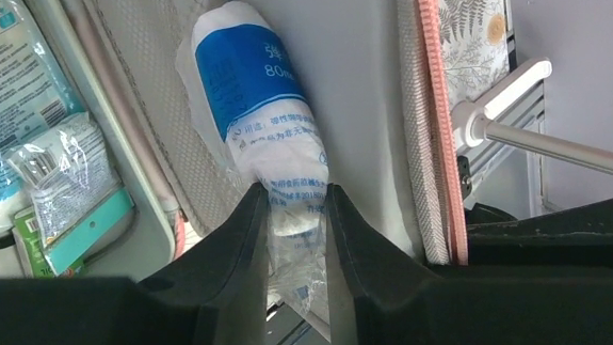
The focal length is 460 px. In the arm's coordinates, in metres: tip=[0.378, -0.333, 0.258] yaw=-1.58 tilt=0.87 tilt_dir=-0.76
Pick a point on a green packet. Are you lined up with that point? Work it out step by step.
Green packet: pixel (26, 241)
Where the gripper would land if lowered vertically: (141, 106)
Offset right in the image ≈ -0.061 m
Offset up in the image ≈ -0.096 m
Image right, in the arm's axes = (cos(yaw), sin(yaw)) = (cos(-1.58), sin(-1.58)) = (-0.009, -1.000)
Image up, in the arm's axes = (-sin(yaw), cos(yaw)) = (1.000, -0.009)
Move = offset right * image right + offset up * image up = -0.061 * (-0.009, -1.000) + (-0.096) * (1.000, -0.009) = (-0.095, 0.062) m
Target = tip + move = (0.378, -0.333) + (-0.095, 0.062) = (0.283, -0.271) m
Distance to move = sqrt((-0.095)^2 + 0.062^2) = 0.113 m
Lined up (within 0.02 m)? 0.113 >= 0.02, so no
